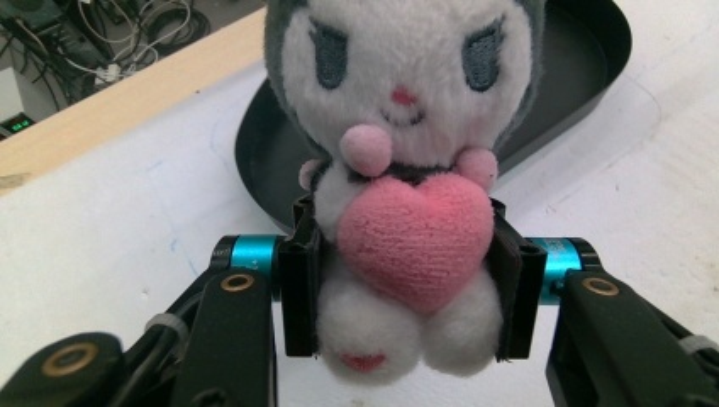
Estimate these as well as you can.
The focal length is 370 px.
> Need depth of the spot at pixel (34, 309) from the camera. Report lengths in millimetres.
236 mm
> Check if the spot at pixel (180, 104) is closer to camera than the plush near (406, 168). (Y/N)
N
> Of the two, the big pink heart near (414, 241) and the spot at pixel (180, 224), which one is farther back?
the spot at pixel (180, 224)
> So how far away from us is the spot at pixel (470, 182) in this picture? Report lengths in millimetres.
61 mm
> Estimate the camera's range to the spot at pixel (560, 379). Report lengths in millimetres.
71 mm
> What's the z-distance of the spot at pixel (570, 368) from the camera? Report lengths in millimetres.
69 mm
